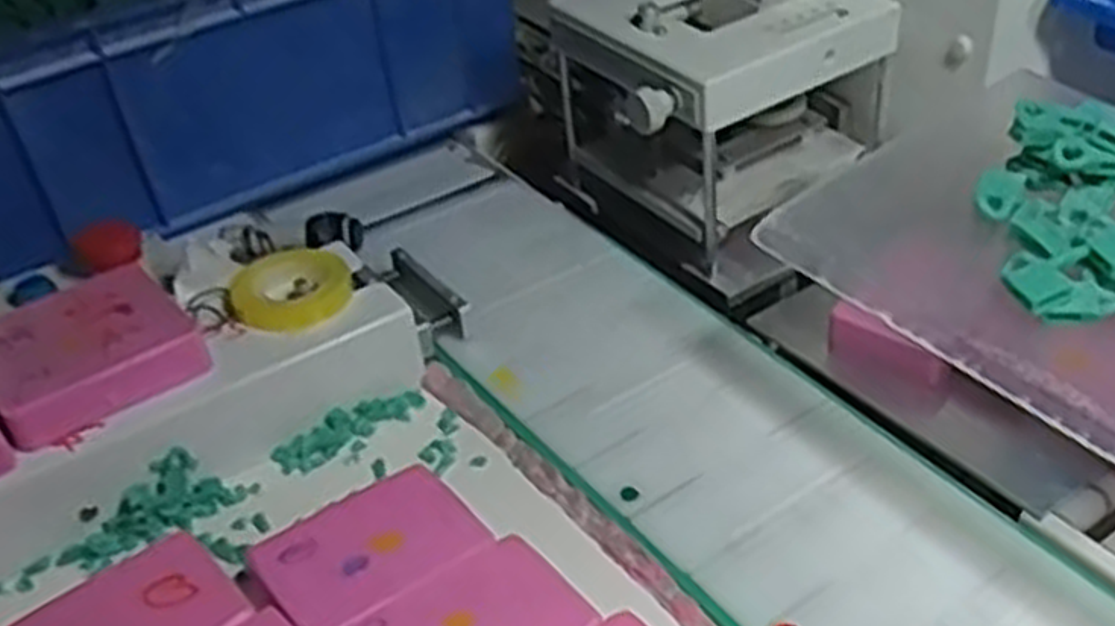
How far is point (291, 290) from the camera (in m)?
0.508
